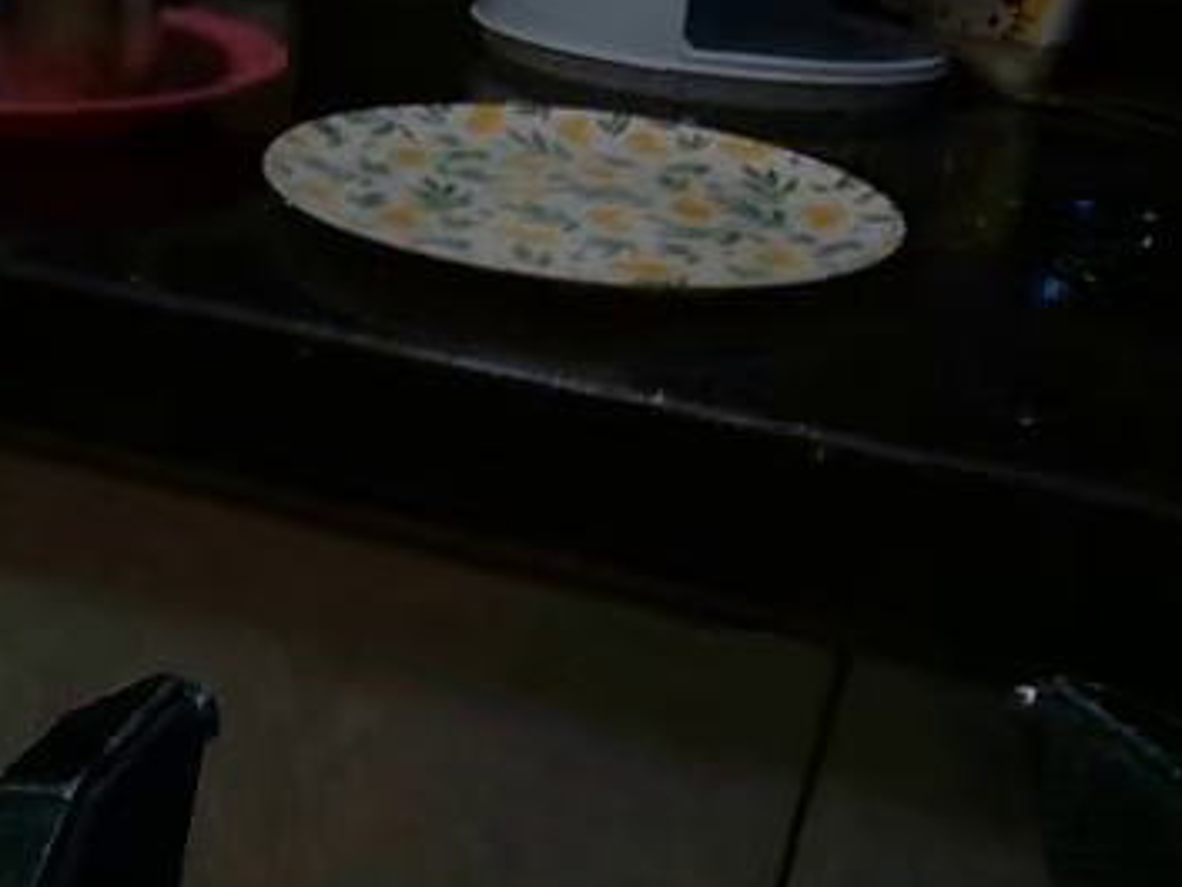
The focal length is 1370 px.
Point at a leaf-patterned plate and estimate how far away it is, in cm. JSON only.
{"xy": [560, 192], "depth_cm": 40.7}
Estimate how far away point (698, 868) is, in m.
0.368
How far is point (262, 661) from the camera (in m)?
0.380
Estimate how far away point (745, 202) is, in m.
0.411
